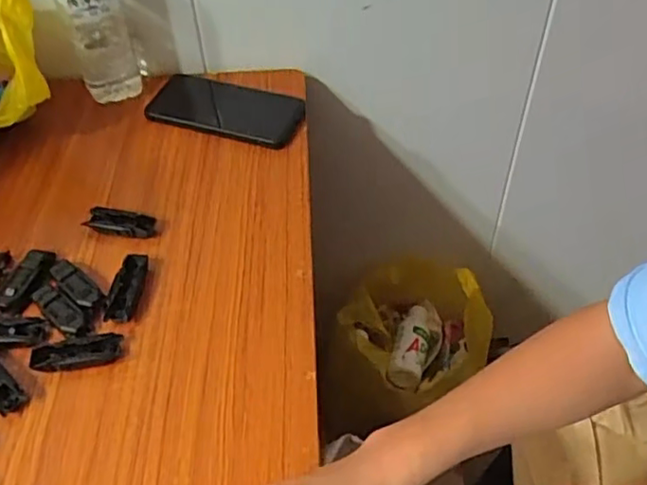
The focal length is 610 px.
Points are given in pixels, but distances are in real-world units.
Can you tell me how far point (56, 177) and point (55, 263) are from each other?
137mm

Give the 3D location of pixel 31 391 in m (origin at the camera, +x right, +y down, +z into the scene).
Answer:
(-0.219, 0.112, 0.456)

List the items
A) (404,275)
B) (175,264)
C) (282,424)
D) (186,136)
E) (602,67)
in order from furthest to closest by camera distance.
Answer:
(404,275) > (602,67) > (186,136) > (175,264) > (282,424)

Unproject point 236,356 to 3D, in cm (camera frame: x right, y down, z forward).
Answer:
(-6.8, 8.8, 47.1)

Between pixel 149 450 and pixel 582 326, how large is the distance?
1.012ft

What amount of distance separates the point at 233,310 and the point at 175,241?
0.309ft

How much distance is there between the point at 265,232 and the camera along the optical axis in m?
0.555

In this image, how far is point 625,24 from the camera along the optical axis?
0.711m

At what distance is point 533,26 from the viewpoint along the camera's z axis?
2.193ft

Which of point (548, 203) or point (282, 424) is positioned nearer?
point (282, 424)

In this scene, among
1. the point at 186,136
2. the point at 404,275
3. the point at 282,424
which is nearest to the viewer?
the point at 282,424

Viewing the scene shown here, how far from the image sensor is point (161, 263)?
0.536 m

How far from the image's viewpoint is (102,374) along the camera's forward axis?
0.467m

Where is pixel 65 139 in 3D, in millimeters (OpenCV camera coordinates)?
(-272, -108, 641)

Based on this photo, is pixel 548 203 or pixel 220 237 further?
pixel 548 203

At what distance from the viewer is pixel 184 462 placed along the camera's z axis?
1.361 ft

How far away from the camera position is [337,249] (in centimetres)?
95.7

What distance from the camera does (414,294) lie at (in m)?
1.020

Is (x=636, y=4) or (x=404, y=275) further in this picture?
(x=404, y=275)

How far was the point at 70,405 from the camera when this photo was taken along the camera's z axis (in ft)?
1.474

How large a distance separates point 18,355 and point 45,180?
216 millimetres

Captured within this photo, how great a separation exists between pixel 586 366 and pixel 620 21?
0.491 metres

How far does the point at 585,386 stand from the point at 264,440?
0.218 metres
